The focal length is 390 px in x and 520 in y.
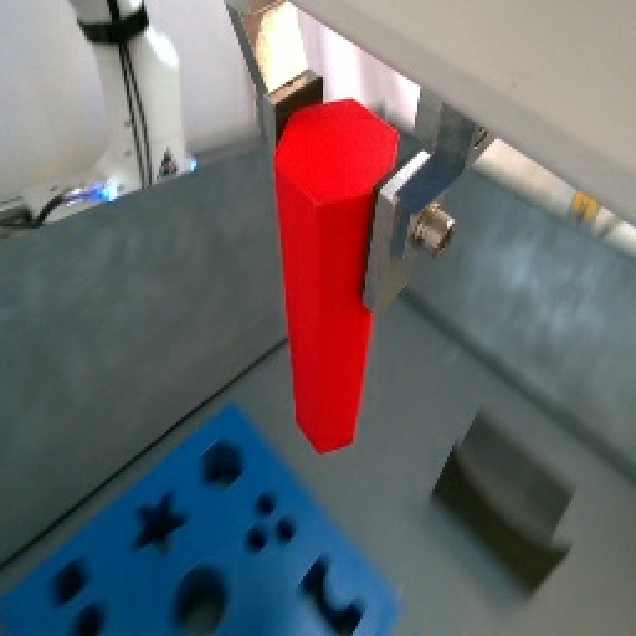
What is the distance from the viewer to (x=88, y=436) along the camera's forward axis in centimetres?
39.9

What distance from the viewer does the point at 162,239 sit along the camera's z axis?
18.25 inches

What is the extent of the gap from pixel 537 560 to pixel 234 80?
1033 mm

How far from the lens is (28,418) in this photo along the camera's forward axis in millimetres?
366

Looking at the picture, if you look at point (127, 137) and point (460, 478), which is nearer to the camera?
point (460, 478)

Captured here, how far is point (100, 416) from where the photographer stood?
0.41 meters

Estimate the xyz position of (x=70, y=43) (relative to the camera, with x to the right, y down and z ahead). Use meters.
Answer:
(-0.474, -0.412, 0.762)

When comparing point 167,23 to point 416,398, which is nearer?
point 416,398

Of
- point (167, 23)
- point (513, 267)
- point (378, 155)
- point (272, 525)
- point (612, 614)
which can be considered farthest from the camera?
point (167, 23)

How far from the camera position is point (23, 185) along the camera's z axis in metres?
0.79

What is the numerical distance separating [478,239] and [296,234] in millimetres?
580

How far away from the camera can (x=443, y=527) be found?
43.1cm

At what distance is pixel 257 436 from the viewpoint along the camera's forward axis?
41.1 centimetres

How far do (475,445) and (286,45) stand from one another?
1.505ft

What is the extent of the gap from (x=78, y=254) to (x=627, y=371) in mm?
691

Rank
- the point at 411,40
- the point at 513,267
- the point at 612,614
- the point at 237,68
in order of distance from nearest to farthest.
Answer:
1. the point at 411,40
2. the point at 612,614
3. the point at 513,267
4. the point at 237,68

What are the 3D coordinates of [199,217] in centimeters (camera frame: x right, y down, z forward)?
(-14.1, -9.9, 49.6)

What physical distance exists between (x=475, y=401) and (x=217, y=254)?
389mm

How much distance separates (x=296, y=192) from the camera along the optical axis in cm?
11.8

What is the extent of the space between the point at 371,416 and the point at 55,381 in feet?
1.18

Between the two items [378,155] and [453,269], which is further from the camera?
[453,269]

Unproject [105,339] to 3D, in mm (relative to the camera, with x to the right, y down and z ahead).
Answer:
(-220, 15, 416)

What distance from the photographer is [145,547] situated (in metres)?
0.33
